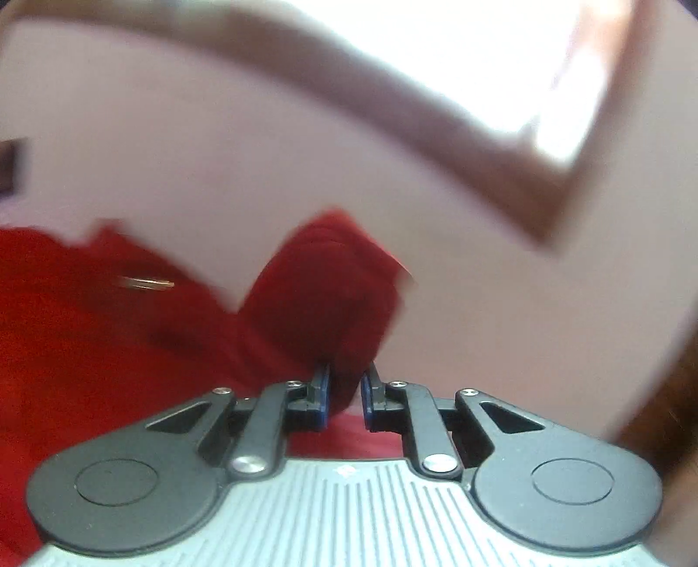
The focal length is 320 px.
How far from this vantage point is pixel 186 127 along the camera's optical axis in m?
0.32

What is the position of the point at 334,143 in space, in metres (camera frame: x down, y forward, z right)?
(-0.163, 0.323, -0.019)

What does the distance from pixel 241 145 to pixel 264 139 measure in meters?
0.03

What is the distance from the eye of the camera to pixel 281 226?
13.92 inches

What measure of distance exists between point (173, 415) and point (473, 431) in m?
0.08

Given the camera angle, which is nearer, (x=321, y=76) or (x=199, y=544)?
(x=199, y=544)

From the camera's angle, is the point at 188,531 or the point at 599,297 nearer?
the point at 188,531

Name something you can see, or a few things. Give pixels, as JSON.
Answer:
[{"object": "bright window", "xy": [436, 52]}, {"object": "red jacket", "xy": [323, 287]}]

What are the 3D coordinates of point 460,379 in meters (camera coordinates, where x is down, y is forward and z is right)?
(0.108, 0.393, 0.140)

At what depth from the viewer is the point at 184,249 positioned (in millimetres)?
366

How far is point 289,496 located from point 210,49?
1.455ft

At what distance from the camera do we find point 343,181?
0.34 meters

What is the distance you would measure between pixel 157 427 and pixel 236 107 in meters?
0.36

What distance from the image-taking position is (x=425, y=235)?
0.34 meters

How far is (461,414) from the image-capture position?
0.08m

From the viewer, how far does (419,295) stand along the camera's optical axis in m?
0.36

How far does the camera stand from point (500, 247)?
0.34 metres

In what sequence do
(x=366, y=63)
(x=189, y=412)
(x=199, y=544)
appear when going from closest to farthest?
(x=199, y=544) < (x=189, y=412) < (x=366, y=63)
